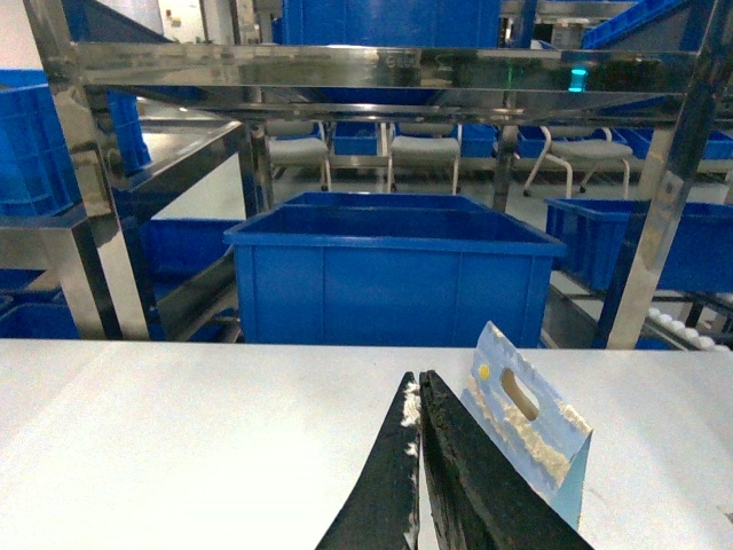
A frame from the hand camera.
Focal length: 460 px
[request] How far does the blue bag at (533, 423) lie from the point of view of this shot? Roughly is fine. Write numbers in words.
[reply] Thirty-two centimetres
[request] the point at (433, 449) further than 7 centimetres from cam
(yes/no)
[reply] Yes
[request] Which has the larger distance to the camera, the point at (700, 69) or the point at (615, 346)?
[reply] The point at (615, 346)
[request] The point at (655, 246) or the point at (266, 288), farther from camera?
[reply] The point at (266, 288)
[request] For this image, determine the depth of the point at (504, 307). Roughly is fine. Write numbers in words.
[reply] Sixty-six centimetres
[request] The point at (504, 307) is how far from the blue bag at (533, 423)? Roughly is fine. Write numbers in words.
[reply] Thirty-six centimetres
